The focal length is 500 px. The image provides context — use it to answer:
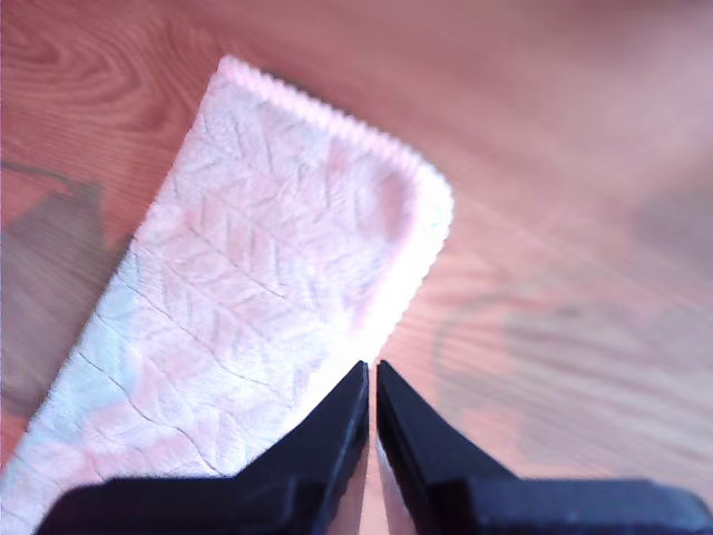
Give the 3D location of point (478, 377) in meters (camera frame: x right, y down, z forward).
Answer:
(0.050, 0.047, 0.220)

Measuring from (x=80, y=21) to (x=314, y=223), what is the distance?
20.1 centimetres

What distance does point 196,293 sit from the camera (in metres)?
0.244

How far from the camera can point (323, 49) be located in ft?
0.832

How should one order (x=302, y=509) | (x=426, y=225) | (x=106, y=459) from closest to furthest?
(x=302, y=509) < (x=426, y=225) < (x=106, y=459)

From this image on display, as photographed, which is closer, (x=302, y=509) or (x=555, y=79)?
(x=302, y=509)

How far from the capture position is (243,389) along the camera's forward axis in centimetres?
23.3

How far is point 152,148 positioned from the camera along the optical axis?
0.274 m

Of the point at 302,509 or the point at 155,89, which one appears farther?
the point at 155,89

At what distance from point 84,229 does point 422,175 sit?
191 millimetres

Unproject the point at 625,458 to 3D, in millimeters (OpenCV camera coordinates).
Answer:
(105, 75, 203)

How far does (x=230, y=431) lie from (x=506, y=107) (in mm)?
194

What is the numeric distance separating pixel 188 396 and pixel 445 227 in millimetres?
144

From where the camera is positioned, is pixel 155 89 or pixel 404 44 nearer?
pixel 404 44

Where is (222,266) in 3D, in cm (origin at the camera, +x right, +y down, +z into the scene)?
(-6.8, -0.2, 24.1)

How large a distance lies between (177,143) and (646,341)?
24.4cm

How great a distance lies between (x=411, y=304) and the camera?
23.1cm

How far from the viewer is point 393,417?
0.322ft

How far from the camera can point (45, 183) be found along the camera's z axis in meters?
0.291

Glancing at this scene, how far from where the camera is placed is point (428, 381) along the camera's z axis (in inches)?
8.86

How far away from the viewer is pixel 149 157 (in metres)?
0.274

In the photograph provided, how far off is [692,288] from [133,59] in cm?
30.0

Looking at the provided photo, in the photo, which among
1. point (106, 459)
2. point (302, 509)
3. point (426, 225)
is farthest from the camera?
point (106, 459)
